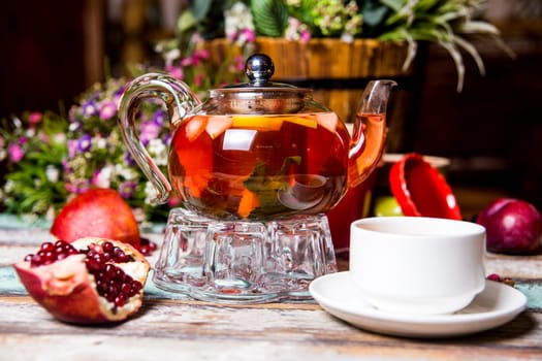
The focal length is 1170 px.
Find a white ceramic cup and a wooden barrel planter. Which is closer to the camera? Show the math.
White ceramic cup: pixel (417, 263), depth ≈ 76.4 cm
Wooden barrel planter: pixel (343, 74), depth ≈ 131.3 cm
Comparison: 76.4 < 131.3
Answer: white ceramic cup
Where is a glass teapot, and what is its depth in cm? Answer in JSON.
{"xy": [257, 144], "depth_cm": 86.9}
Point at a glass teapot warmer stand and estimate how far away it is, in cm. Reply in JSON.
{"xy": [244, 258], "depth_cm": 88.3}
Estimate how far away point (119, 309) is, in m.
0.80
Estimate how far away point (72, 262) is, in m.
0.79
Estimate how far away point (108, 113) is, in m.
1.30
